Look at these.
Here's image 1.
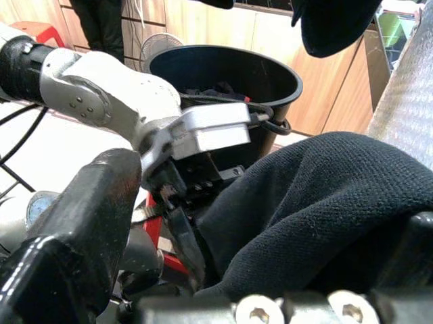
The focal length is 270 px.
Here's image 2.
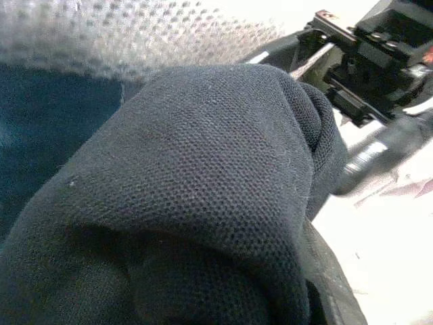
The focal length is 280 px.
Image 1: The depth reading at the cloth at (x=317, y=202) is 7.5 centimetres.
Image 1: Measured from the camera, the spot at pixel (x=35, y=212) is 33.8 centimetres away.
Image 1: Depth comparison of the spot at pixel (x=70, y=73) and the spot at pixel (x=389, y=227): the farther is the spot at pixel (x=70, y=73).
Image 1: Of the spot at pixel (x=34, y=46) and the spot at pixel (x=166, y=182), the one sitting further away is the spot at pixel (x=34, y=46).
